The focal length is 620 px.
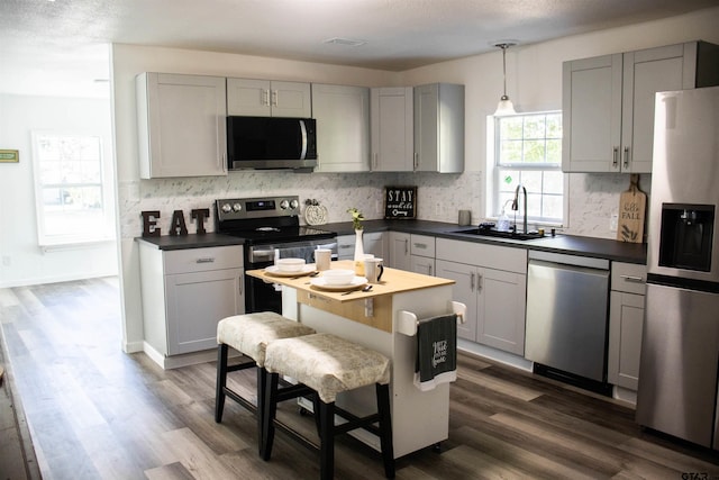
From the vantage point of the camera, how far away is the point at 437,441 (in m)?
3.17

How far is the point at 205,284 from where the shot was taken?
4504 mm

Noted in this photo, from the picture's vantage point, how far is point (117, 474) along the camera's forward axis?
2957 mm

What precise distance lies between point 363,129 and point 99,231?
451 cm

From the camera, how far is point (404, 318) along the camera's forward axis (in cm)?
288

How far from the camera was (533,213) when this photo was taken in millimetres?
5082

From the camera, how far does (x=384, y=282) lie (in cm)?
309

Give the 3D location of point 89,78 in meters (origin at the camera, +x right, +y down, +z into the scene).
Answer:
(-2.76, -1.65, 6.36)

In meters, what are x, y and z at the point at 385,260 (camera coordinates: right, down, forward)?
(0.23, 0.18, 5.45)

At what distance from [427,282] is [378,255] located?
7.52 ft

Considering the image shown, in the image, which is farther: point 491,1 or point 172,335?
point 172,335

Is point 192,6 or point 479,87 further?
point 479,87

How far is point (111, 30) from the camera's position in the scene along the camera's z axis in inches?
165

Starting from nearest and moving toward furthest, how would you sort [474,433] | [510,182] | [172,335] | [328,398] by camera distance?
[328,398], [474,433], [172,335], [510,182]

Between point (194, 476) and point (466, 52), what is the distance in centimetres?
385

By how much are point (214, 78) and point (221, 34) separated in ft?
1.49

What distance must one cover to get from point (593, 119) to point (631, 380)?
1.68 meters

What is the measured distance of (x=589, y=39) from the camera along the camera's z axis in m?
4.45

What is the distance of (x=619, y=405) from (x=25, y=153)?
709 centimetres

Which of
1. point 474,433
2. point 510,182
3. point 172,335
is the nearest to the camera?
point 474,433

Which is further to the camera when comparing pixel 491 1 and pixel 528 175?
pixel 528 175

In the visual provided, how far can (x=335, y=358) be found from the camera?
2.82 m

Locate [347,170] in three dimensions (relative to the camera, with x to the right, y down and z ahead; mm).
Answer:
(-106, -625, 5578)
